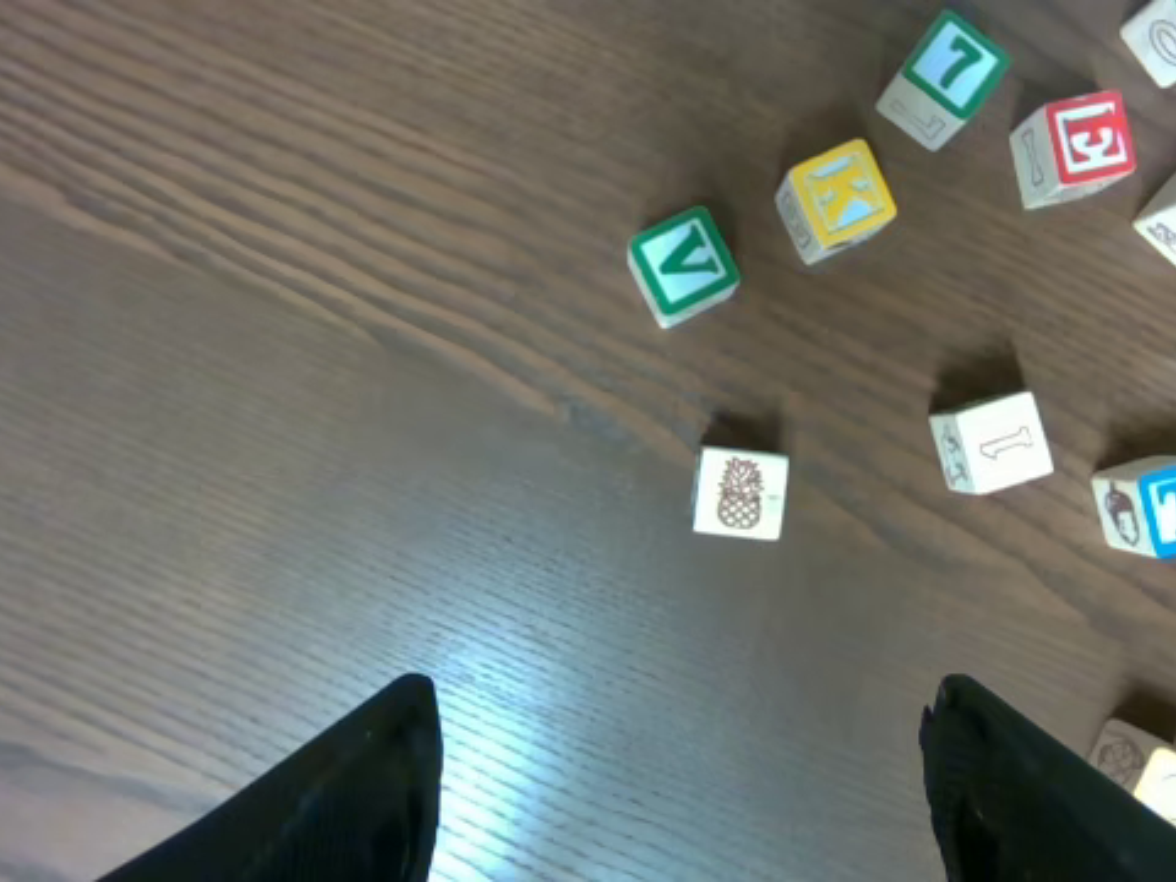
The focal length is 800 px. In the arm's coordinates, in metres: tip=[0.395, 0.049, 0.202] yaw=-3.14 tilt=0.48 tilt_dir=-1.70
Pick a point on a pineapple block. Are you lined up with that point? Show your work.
Pineapple block: at (738, 486)
Where the gripper would land: (635, 542)
Gap right in the image ~ 0.035 m
Gap up in the image ~ 0.023 m
Image right, in the arm's axes = (cos(yaw), sin(yaw)) = (cos(-3.14), sin(-3.14)) = (-1.000, -0.002)
Image up, in the arm's axes = (-sin(yaw), cos(yaw)) = (0.002, -1.000)
Move = gap right * image right + gap up * image up = 0.035 * (-1.000, -0.002) + 0.023 * (0.002, -1.000) = (-0.035, -0.023) m
Target = tip + move = (0.395, 0.049) + (-0.035, -0.023) = (0.360, 0.026) m
Distance to move = sqrt((-0.035)**2 + (-0.023)**2) = 0.042 m
Lined up (within 0.02 m)? 0.042 >= 0.02, so no
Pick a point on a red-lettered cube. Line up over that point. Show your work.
Red-lettered cube: at (1071, 145)
Where the gripper would land: (635, 542)
Gap right in the image ~ 0.153 m
Gap up in the image ~ 0.145 m
Image right, in the arm's axes = (cos(yaw), sin(yaw)) = (cos(-3.14), sin(-3.14)) = (-1.000, -0.002)
Image up, in the arm's axes = (-sin(yaw), cos(yaw)) = (0.002, -1.000)
Move = gap right * image right + gap up * image up = 0.153 * (-1.000, -0.002) + 0.145 * (0.002, -1.000) = (-0.153, -0.145) m
Target = tip + move = (0.395, 0.049) + (-0.153, -0.145) = (0.242, -0.096) m
Distance to move = sqrt((-0.153)**2 + (-0.145)**2) = 0.211 m
Lined up already (within 0.02 m)? 0.211 >= 0.02, so no
